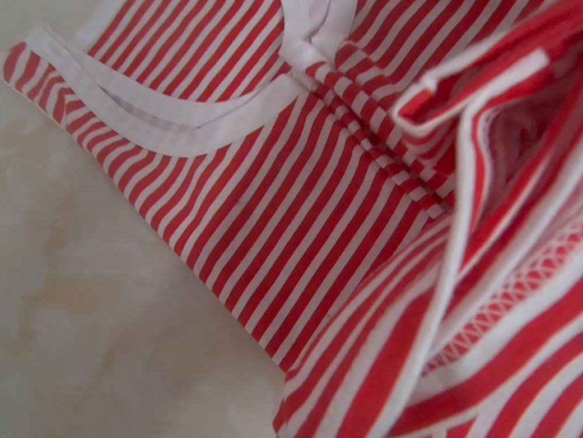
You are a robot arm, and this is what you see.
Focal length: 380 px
(1) How far is pixel [311, 143] from where the picture was taken?
Solution: 18.1 cm
(2) Is pixel [213, 373] or is pixel [7, 107] the farther one from the camera?
Solution: pixel [7, 107]
(3) What's the camera's distance to pixel [75, 284]?
Solution: 20.8 cm
(4) What's the distance from my viewpoint to pixel [312, 63]?
Solution: 18.6 cm
(5) Find the distance between pixel [219, 404] and the camera.
Solution: 17.7 cm
(6) How long would a straight line from pixel [195, 392] to pixel [311, 143] be?
Solution: 12.7 cm
(7) Estimate the distance from the camera to pixel [195, 392].
Solution: 18.1 cm
(8) How far is pixel [213, 373] to pixel [219, 404]?
Solution: 1.4 cm
